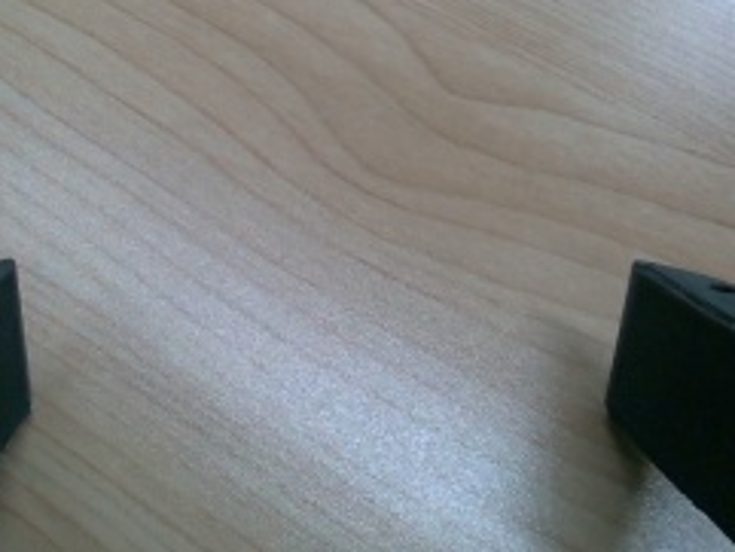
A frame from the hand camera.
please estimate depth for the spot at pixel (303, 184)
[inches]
4.6 inches or so.
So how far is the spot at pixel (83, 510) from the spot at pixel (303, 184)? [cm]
About 6.4 centimeters.
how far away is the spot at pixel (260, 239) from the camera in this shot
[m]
The spot at pixel (260, 239) sits about 0.112 meters away.
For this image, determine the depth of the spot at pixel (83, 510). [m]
Its depth is about 0.090 meters.
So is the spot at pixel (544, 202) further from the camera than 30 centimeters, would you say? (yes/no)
No
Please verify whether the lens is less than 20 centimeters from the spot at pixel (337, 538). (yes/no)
Yes
